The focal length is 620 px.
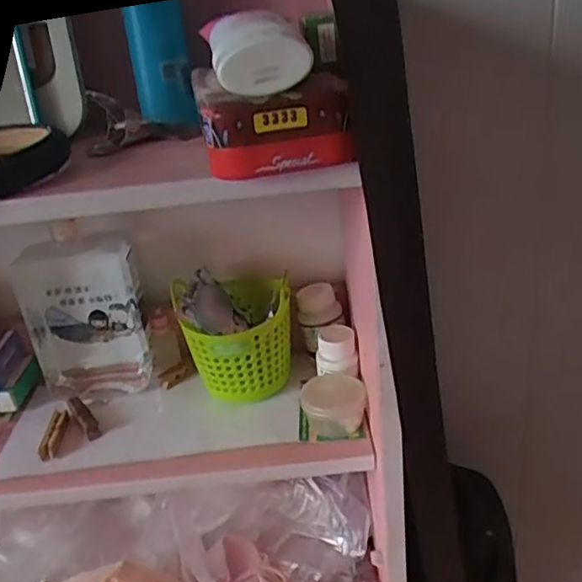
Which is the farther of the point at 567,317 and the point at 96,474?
the point at 567,317

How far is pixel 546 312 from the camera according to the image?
27.53 inches

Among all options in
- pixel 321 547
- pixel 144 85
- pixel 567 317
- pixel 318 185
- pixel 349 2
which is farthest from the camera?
pixel 567 317

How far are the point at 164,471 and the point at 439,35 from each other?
0.43m

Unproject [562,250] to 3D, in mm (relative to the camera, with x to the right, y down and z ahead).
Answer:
(266, -40, 604)

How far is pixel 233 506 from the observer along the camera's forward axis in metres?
0.61

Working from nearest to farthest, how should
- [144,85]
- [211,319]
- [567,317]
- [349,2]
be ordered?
[349,2]
[144,85]
[211,319]
[567,317]

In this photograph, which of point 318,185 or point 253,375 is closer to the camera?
point 318,185

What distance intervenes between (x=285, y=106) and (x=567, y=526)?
81.2 cm

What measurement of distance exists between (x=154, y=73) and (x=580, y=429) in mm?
691

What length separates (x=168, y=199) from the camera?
0.38 metres

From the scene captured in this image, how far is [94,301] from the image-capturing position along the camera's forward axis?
0.60m

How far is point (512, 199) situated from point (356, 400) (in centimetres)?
23.6

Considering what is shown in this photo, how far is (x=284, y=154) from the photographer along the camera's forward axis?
0.35 meters

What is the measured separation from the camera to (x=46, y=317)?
23.54 inches

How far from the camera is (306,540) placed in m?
0.61

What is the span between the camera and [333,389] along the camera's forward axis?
519 mm

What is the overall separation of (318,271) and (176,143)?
225 mm

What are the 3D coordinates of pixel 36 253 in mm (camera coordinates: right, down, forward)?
(-237, -35, 574)

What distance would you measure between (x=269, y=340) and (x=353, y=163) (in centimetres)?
23.1

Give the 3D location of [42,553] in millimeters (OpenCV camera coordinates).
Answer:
(-233, 247, 576)

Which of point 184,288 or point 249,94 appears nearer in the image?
point 249,94

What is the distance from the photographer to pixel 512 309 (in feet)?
2.38
